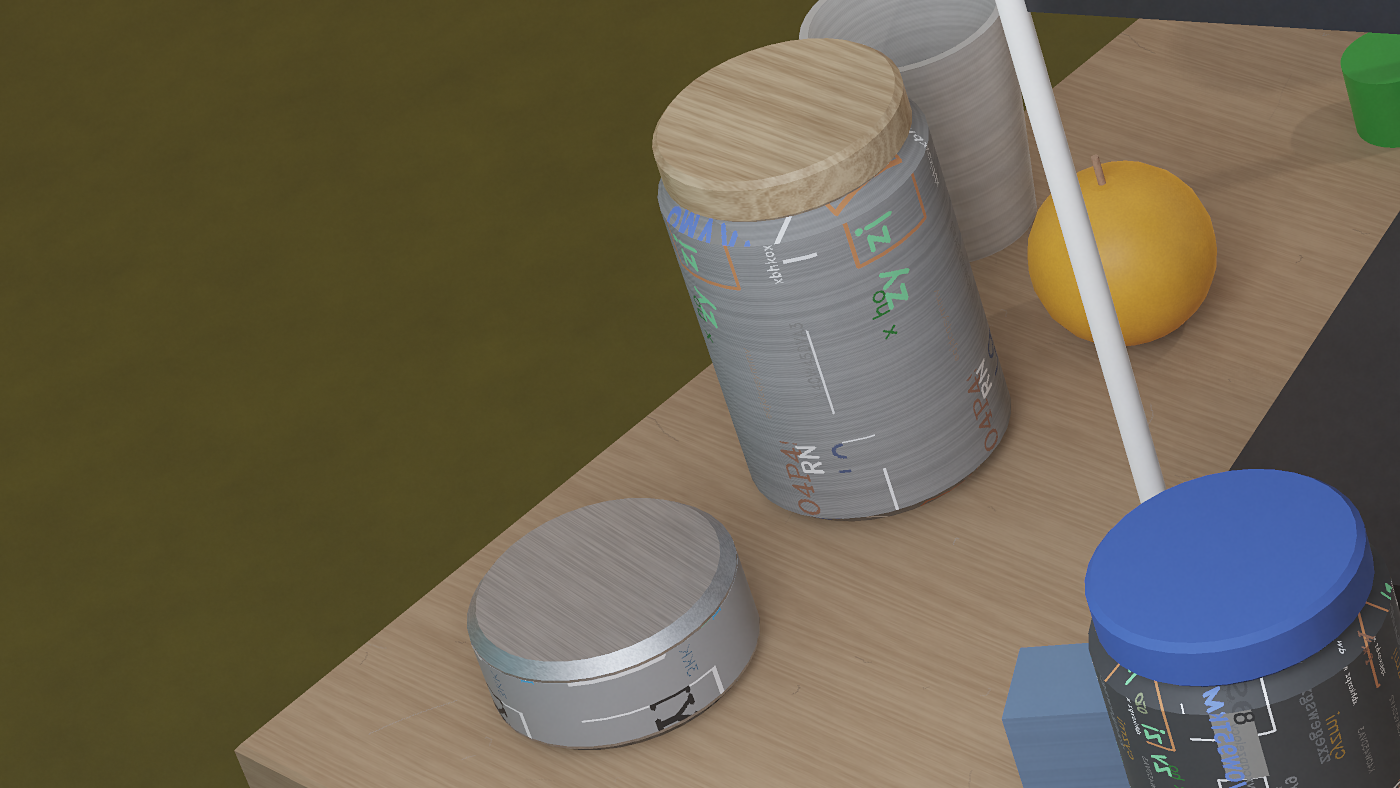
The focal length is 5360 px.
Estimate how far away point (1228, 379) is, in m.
1.671
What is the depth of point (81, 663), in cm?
296.7
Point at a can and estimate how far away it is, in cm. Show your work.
Position in the image: (613, 623)
Edges: (481, 670), (745, 578)
Apparent size = √((745 − 481)² + (670 − 578)²) = 280 px
Real size ≈ 8.4 cm
Distance = focal length × real size ÷ apparent size = 5360 × 8.4 ÷ 280 = 160.8 cm
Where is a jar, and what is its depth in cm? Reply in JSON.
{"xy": [1247, 638], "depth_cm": 137.6}
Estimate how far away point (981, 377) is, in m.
1.654
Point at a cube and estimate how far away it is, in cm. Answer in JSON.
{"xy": [1061, 721], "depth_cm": 151.3}
